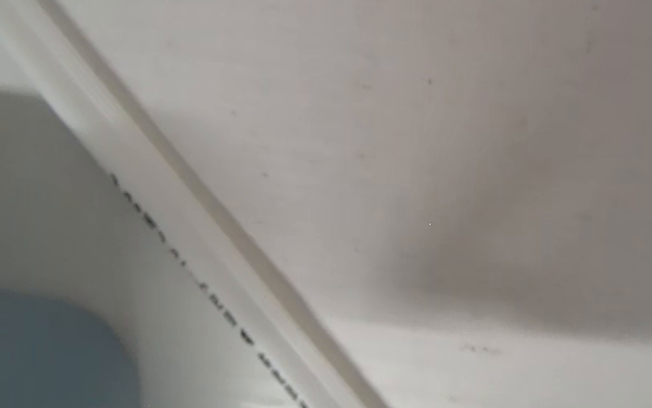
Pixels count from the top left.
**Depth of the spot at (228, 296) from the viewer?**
Roughly 0.125 m

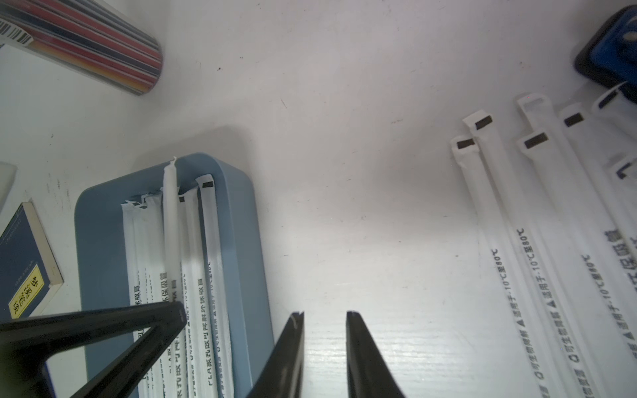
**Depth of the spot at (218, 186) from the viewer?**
Roughly 0.202 m

